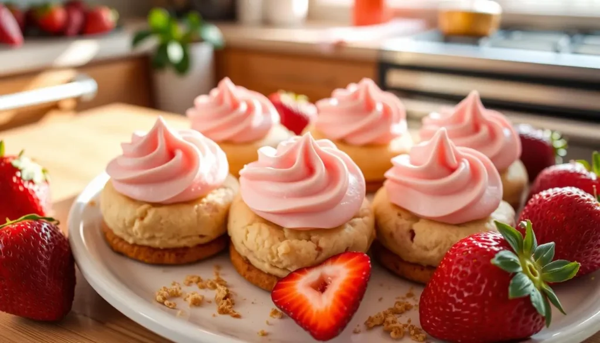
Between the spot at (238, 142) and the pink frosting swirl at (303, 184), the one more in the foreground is the pink frosting swirl at (303, 184).
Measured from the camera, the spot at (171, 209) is 13.4 inches away.
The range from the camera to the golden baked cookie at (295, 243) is 12.6 inches.
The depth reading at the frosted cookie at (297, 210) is 12.8 inches.
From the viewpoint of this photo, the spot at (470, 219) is 13.1 inches away.
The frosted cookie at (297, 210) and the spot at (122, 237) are 3.0 inches apart.
